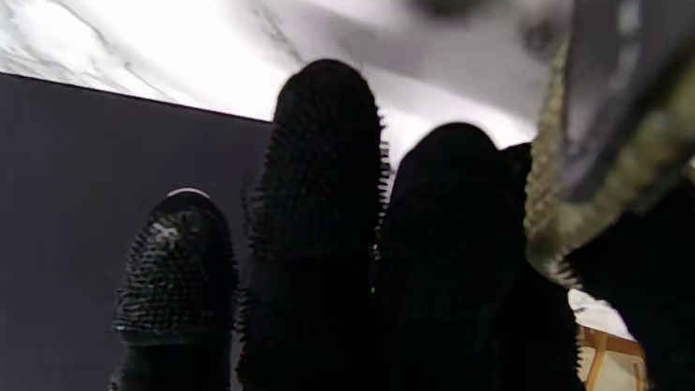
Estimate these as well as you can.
* **depth reading for point (596,373):** 74 cm.
* **farther from lens, point (43,90) or point (395,102):** Point (43,90).
* **closer one (point (78,77), point (51,9)):** Point (51,9).
* **point (33,346) camera depth:** 17 cm.
* **point (48,76) depth:** 20 cm.
